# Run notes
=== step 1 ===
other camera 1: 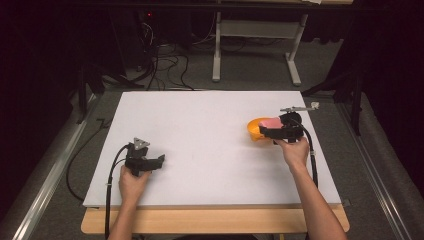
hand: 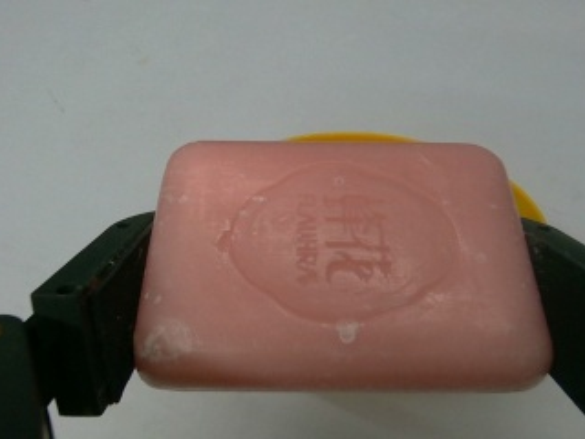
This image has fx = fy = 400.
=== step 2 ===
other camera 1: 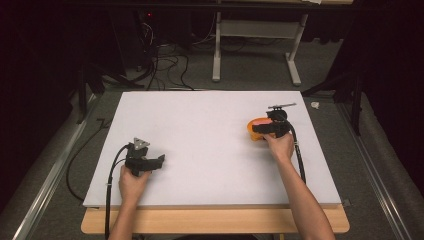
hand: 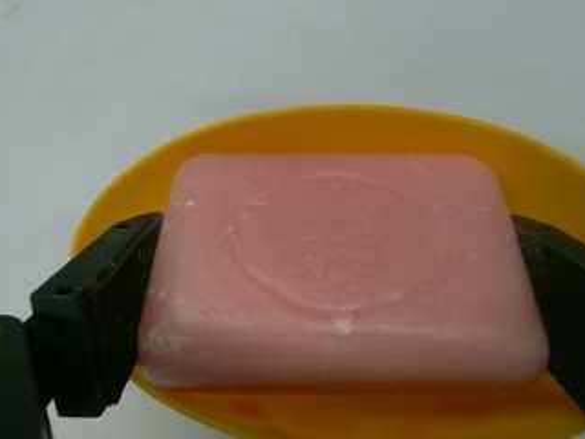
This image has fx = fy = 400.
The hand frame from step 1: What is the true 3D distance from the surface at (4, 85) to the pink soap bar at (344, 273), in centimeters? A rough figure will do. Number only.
37
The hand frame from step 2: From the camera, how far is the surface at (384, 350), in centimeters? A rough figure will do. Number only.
7
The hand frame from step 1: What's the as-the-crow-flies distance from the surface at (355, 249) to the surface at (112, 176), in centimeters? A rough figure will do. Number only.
22
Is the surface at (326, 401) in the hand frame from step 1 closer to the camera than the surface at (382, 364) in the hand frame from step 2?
No.
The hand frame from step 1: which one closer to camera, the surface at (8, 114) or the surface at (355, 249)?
surface at (355, 249)
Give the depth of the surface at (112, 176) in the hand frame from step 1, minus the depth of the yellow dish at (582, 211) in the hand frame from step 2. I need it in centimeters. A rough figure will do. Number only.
17
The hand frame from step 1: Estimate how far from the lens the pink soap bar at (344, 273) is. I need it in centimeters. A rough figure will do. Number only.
7
